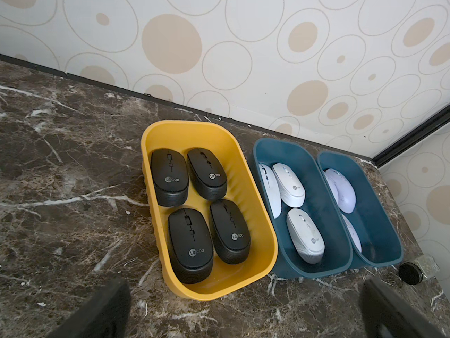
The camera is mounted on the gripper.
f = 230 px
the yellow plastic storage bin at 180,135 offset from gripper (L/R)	left 11 centimetres
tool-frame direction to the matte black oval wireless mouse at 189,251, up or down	down
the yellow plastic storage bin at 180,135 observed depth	40 centimetres
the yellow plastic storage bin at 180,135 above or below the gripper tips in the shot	above
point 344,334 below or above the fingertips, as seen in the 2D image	below
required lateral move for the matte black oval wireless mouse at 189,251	left
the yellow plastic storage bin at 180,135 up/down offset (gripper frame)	down 6 centimetres
